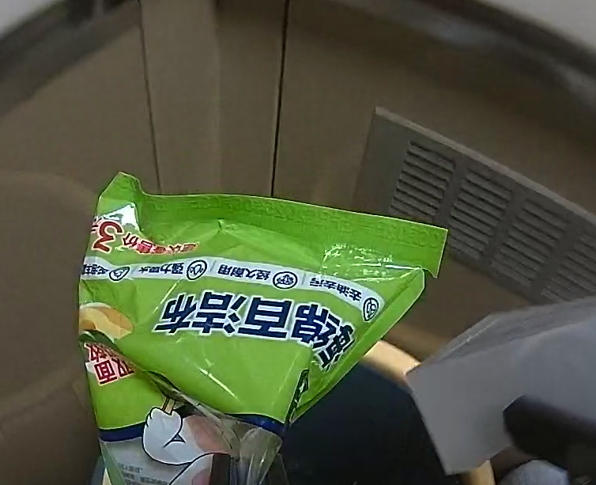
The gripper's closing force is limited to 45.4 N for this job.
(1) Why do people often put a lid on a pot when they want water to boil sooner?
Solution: The lid traps heat and steam, so the water heats up faster.
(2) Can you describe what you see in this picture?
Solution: A shiny packet with Chinese writing is held up close to the camera, with brown panels and a slotted vent behind it and a pale object at the lower right.
(3) Is distance camera to the spot at (503, 74) smaller than 10 cm?
Solution: No.
(4) Find the difference in distance from the camera, the spot at (105, 119) versus the spot at (589, 60). (in centimeters)
Solution: 6.2 cm.
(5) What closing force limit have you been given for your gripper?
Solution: My gripper's closing force is limited to 45.4 N.
(6) Report the point-to-point distance between the crinkly green plastic wrapper at pixel (239, 336) and the spot at (503, 74). (in centimeters)
Solution: 21.9 cm.
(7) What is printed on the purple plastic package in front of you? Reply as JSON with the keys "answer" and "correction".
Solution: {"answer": "Chinese characters and small icons", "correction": "The package is green, not purple."}
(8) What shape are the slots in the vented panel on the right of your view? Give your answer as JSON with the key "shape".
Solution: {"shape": "long and narrow"}
